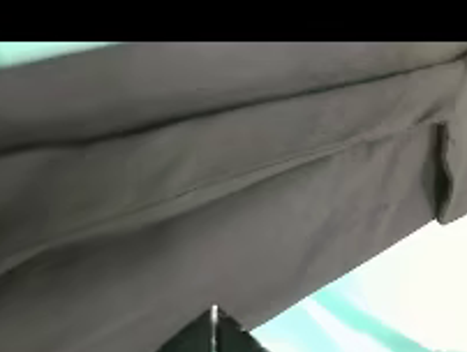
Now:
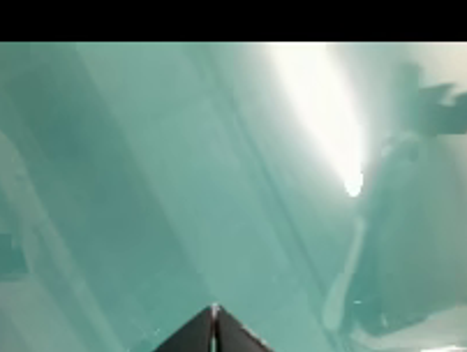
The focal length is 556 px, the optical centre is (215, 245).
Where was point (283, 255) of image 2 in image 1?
[273, 261]
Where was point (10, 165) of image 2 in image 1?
out of view
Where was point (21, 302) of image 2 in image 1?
out of view
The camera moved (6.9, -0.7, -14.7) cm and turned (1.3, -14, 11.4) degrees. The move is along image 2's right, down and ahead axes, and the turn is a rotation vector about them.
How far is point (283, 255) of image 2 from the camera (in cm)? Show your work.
Same point in image 1: (273, 261)
Lens distortion: small
With the camera's turn undone = (273, 261) rotated by (-1.3, 14, -11.4) degrees = (420, 248)
Disparity in x = 420 - 283 = 137 px
Pixels from centre = 420 - 215 = 205 px
Depth = (focal length · move right - pixels from centre · move ahead) / disparity = (556 · 6.9 - 205 · (-14.7)) / 137 = (3836.4 - (-3013.5)) / 137 = 6849.9 / 137 = 50.0 cm
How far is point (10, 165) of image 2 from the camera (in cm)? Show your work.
Same point in image 1: out of view, so can't triangulate
Estimated depth ≈ 39.0 cm
